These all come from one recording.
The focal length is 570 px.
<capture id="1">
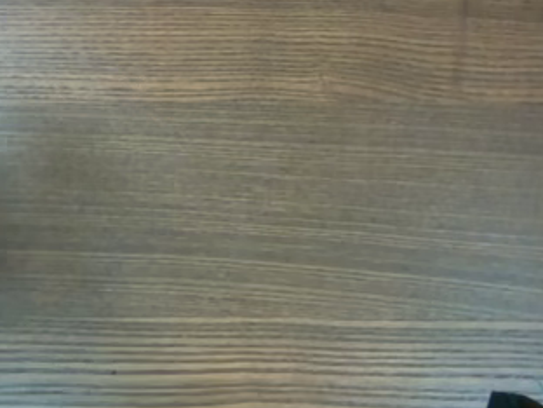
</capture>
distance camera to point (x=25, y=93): 29.9 cm.
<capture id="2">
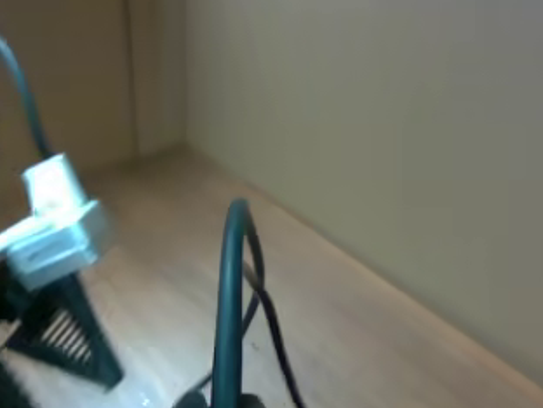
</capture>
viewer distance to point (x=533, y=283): 69.3 cm.
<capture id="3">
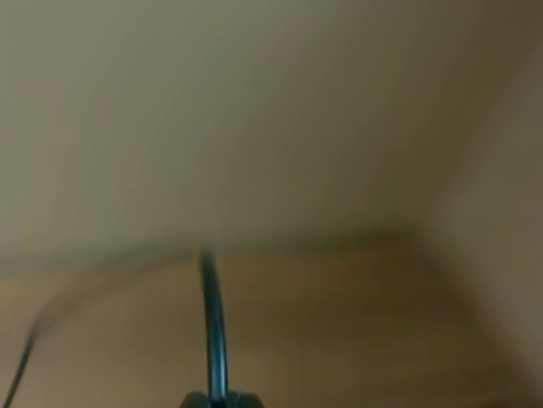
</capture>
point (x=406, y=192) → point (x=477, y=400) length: 26.6 cm.
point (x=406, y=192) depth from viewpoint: 76.0 cm.
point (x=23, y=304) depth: 57.1 cm.
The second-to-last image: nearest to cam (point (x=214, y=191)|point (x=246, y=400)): Point (x=246, y=400).
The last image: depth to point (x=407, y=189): 75.9 cm.
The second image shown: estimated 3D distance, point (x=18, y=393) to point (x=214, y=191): 79.0 cm.
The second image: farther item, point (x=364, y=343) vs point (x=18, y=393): Point (x=364, y=343).
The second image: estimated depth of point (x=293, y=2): 80.1 cm.
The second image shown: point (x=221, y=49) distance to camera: 96.1 cm.
